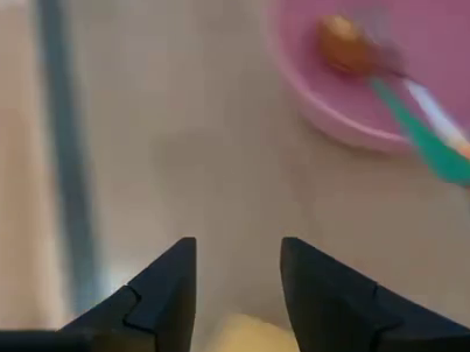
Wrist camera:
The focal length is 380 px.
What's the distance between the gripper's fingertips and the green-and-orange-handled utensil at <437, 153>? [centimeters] 11.3 centimeters
